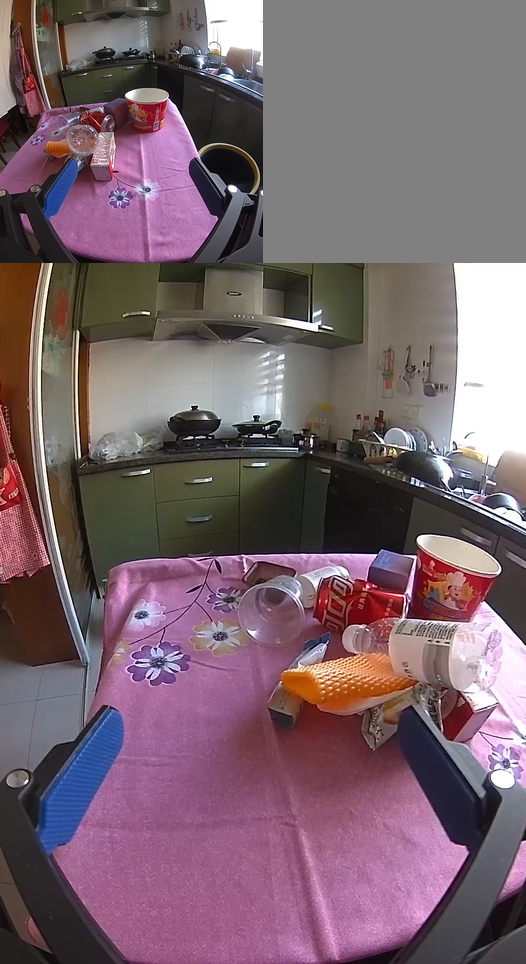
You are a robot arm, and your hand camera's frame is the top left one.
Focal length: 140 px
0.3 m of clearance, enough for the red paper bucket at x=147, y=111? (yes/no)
yes
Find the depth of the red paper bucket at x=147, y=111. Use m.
approximately 0.375 m
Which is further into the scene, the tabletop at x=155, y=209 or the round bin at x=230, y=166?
the round bin
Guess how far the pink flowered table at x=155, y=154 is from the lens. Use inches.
approximately 13.2 in
